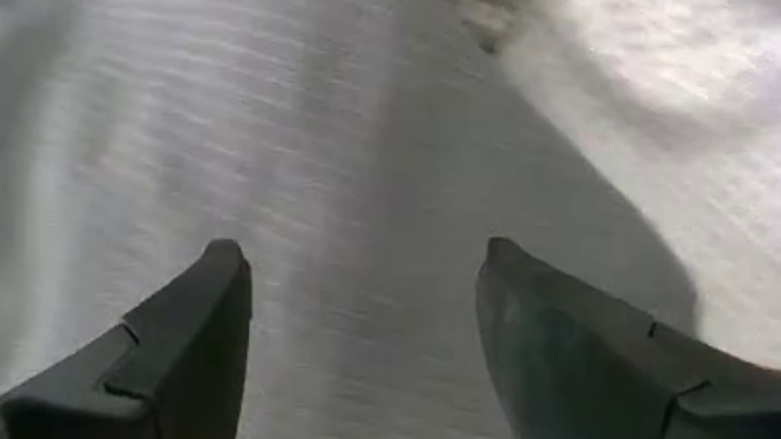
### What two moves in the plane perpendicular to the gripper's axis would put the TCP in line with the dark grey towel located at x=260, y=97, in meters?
Left: 0.019 meters, then up: 0.021 meters.

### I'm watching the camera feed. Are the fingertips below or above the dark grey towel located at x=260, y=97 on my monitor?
Below.

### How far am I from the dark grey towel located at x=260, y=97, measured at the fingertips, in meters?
Roughly 0.049 meters.

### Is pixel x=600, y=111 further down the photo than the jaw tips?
No.

